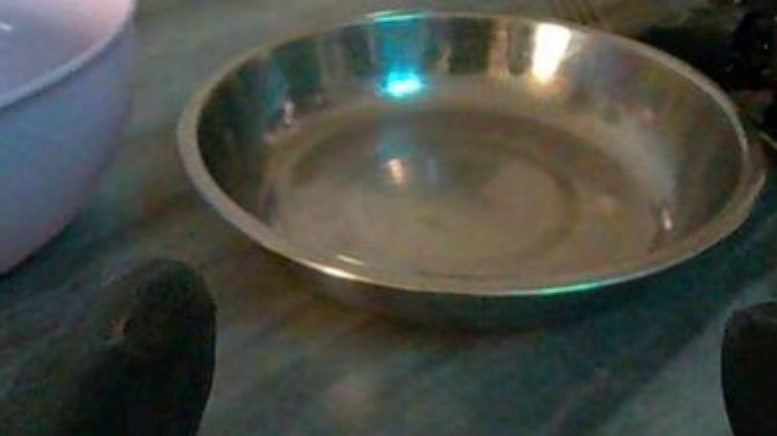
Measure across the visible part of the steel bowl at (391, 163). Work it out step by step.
Actual span ≈ 14.7 cm
Edge pixels: (180, 150), (761, 186)
Span in pixels = √((761 − 180)² + (186 − 150)²) = 582 px
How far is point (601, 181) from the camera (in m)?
0.243
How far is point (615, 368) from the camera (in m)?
0.190
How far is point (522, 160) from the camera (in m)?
0.253
